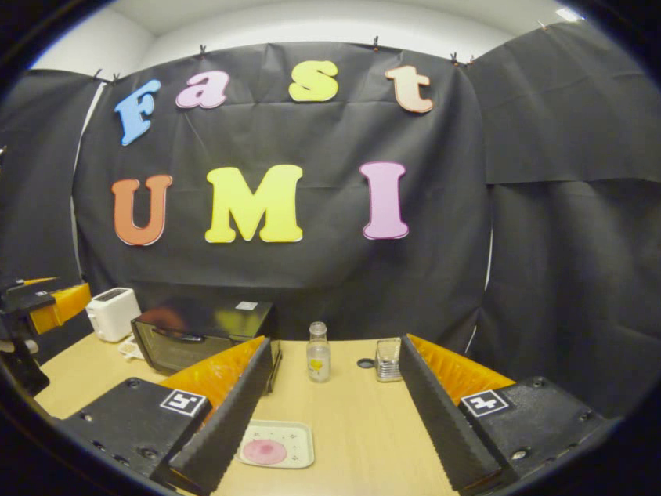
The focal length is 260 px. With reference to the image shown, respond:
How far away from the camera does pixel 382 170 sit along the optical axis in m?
0.822

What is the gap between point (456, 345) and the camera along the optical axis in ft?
2.971

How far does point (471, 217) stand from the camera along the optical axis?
0.824 meters

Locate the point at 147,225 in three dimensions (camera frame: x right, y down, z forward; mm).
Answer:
(-724, -98, 796)

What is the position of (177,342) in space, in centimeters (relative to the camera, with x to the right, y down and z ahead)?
(-36.1, 25.5, 47.1)

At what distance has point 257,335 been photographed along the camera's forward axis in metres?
0.500

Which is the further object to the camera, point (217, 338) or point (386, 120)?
point (386, 120)

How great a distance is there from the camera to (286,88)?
2.630 feet

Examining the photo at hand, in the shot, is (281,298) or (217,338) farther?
(281,298)

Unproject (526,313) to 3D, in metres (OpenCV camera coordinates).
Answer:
(0.637, 0.244, 0.604)

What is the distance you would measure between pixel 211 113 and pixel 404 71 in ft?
2.770

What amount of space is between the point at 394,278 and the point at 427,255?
0.152 meters

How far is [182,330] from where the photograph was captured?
46.8 centimetres

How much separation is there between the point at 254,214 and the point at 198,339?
519mm

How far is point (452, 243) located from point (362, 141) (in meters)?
0.533

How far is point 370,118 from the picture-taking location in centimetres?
81.5

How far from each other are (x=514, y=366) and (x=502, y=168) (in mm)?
808

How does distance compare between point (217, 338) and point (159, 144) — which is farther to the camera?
point (159, 144)

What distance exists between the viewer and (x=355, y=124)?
0.820 m

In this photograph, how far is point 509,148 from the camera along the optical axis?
0.661 metres

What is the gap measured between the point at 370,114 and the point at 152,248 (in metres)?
1.025
